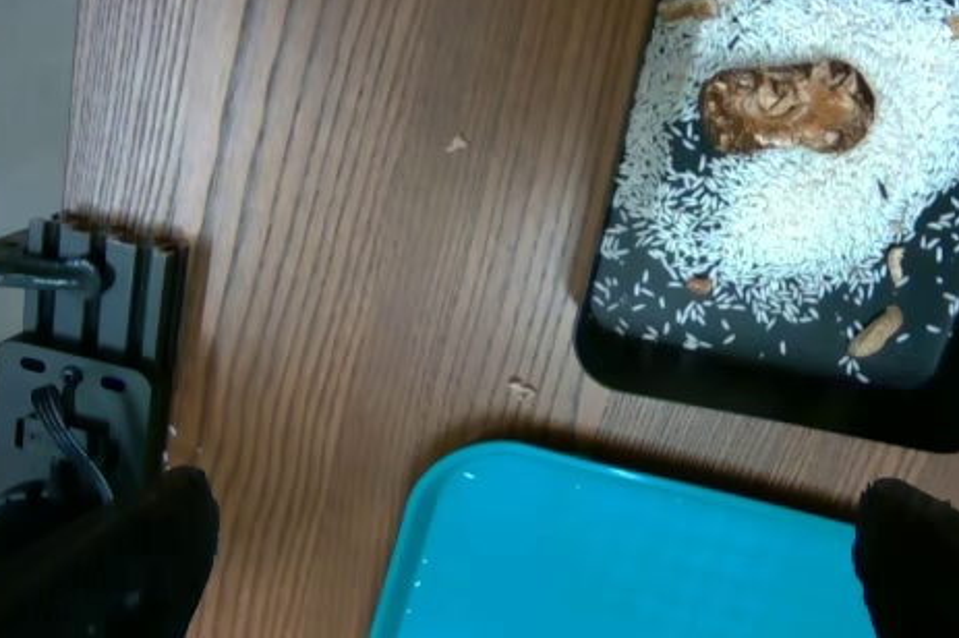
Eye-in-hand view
Before grasping the black tray @ (939, 407), should you move the gripper right?
Answer:
yes
How far forward until the jaws are level with the black tray @ (939, 407)? Use cm. Digits only.
Answer:
17.7
